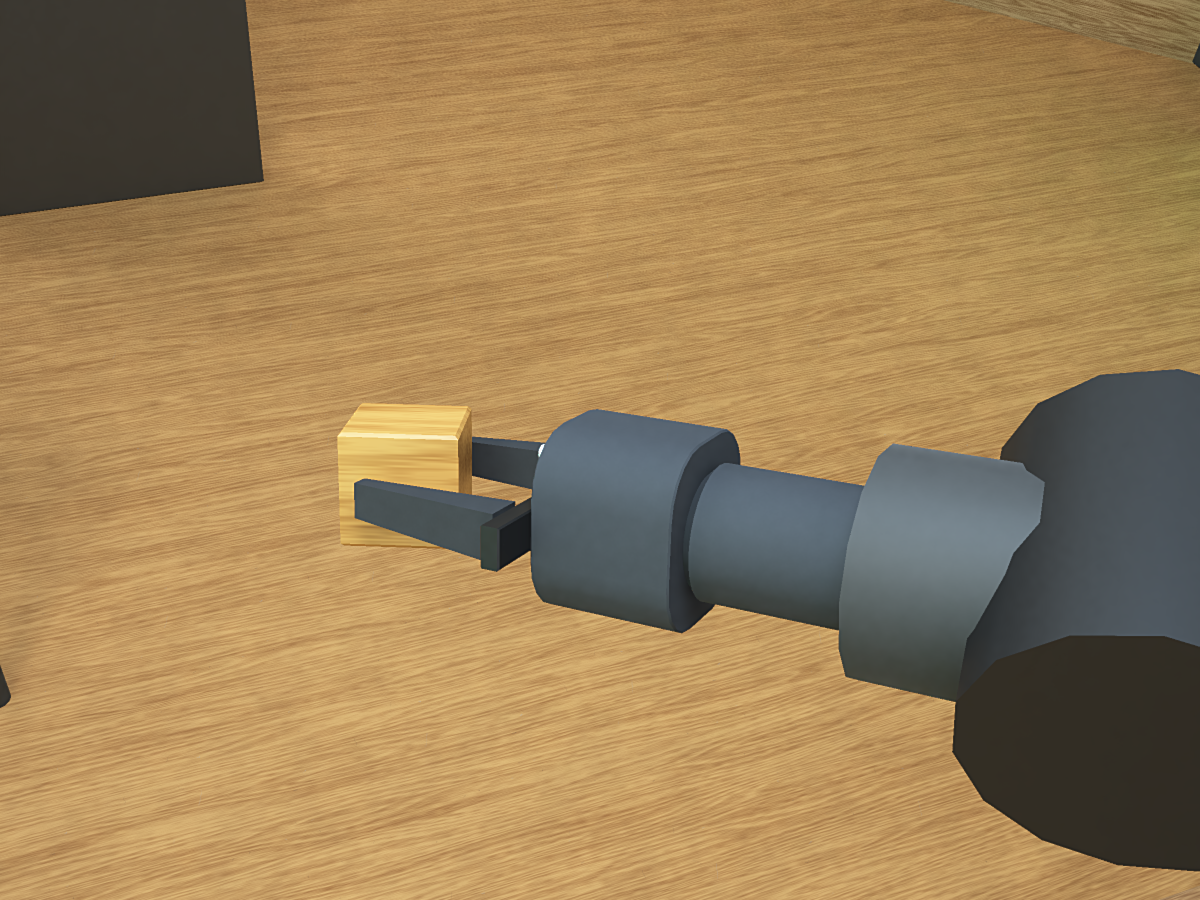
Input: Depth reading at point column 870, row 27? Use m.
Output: About 2.81 meters
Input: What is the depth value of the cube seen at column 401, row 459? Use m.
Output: About 0.43 meters
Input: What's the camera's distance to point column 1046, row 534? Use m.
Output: About 0.33 meters
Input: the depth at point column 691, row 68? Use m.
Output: About 2.64 meters
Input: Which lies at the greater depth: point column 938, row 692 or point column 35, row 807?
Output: Point column 35, row 807
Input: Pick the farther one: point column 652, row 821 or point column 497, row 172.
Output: Point column 497, row 172
